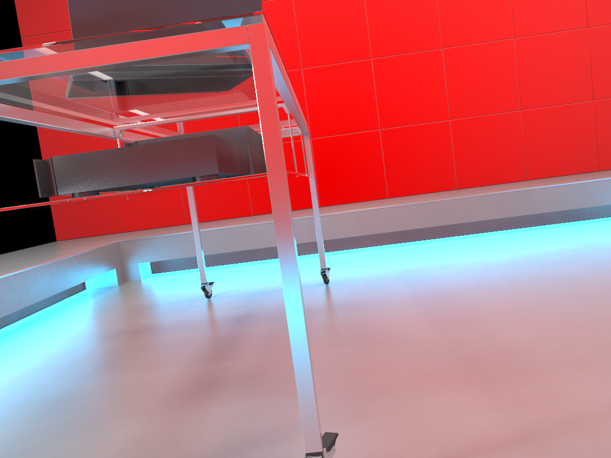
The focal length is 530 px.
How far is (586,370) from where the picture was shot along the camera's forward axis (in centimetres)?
109

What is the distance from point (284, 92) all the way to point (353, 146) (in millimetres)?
2740

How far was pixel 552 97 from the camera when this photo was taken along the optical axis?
3.72 metres

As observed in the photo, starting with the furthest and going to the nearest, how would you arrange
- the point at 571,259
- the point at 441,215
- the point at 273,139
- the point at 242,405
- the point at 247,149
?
1. the point at 441,215
2. the point at 571,259
3. the point at 247,149
4. the point at 242,405
5. the point at 273,139

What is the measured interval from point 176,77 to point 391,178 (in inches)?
116

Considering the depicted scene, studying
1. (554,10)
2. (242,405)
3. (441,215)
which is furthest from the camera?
(554,10)

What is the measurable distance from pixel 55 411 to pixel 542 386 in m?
1.08

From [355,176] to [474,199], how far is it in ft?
3.38

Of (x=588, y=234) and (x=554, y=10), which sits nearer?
(x=588, y=234)

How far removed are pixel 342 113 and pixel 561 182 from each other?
4.98 feet

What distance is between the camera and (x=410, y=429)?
0.94m

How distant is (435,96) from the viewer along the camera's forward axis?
12.3ft

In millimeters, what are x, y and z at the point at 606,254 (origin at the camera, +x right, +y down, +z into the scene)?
(1234, 104, 2169)

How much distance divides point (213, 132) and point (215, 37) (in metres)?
0.83

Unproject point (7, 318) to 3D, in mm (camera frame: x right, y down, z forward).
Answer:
(-1316, 394, 2337)

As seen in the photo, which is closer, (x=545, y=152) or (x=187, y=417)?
(x=187, y=417)

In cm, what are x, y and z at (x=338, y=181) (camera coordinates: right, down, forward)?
(24, -34, 384)

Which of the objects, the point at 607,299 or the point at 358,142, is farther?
the point at 358,142

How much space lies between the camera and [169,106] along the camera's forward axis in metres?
1.31

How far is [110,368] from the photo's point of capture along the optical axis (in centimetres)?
152

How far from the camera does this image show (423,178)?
3.82 metres

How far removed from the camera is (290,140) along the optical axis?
383 centimetres

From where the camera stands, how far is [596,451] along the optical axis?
0.80 m
